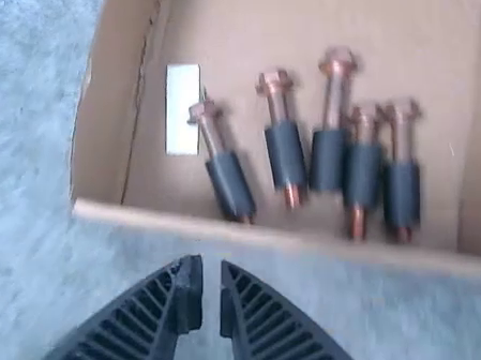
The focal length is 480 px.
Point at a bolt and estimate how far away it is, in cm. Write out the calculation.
Location: (336, 64)
Opposite edges: (337, 47), (341, 119)
Span in the image = √((341 − 337)² + (119 − 47)²) = 72 px
Actual span ≈ 4.2 cm
Depth = focal length × actual span / span in the image = 480 × 4.2 / 72 = 28.0 cm
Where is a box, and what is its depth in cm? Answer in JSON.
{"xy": [435, 10], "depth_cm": 27.7}
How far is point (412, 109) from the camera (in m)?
0.250
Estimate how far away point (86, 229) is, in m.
0.262
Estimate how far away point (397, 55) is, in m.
0.273
